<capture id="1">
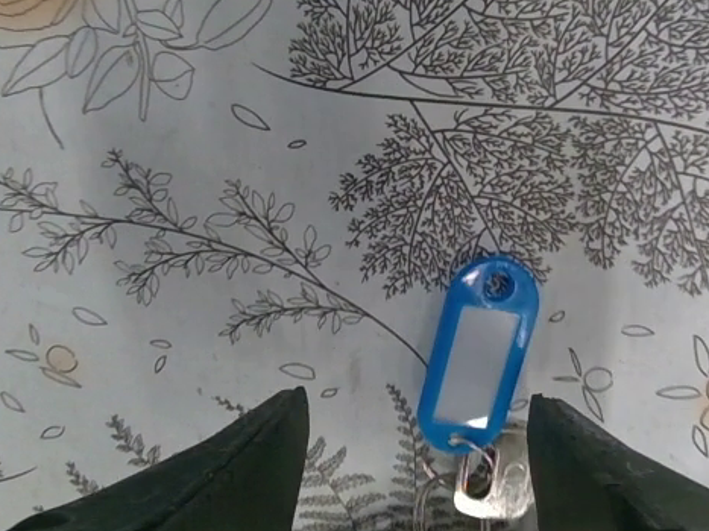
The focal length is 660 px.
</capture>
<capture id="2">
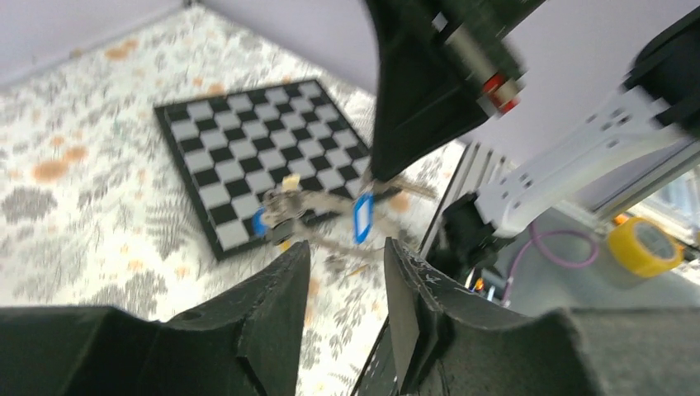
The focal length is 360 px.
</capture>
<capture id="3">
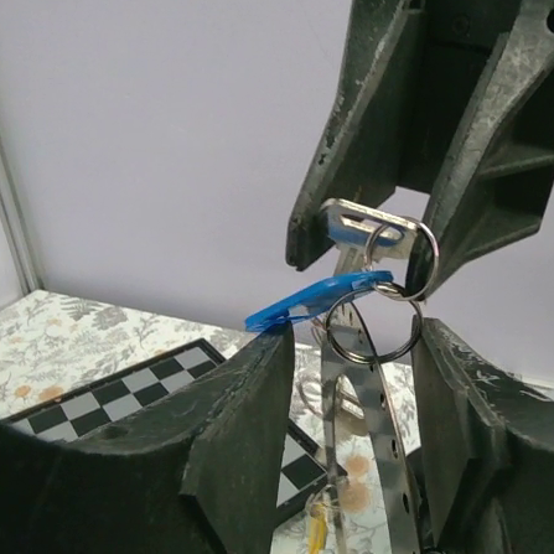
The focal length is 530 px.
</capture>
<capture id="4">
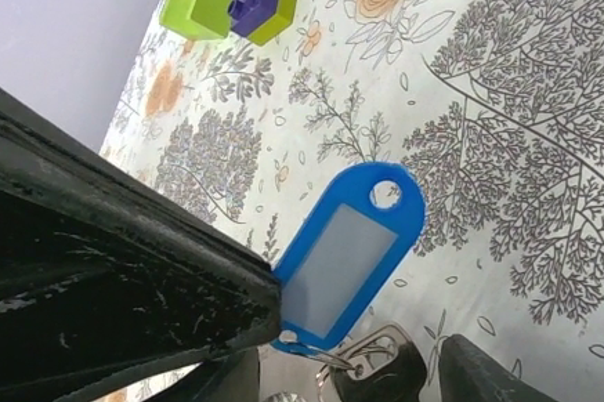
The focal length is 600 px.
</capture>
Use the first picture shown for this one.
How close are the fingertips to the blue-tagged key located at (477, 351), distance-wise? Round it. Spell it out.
Two centimetres

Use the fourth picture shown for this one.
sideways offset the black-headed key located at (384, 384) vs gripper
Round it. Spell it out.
Right by one centimetre

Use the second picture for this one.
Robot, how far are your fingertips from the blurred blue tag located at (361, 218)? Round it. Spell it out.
Eleven centimetres

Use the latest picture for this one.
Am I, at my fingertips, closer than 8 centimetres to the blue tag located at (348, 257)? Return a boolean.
True

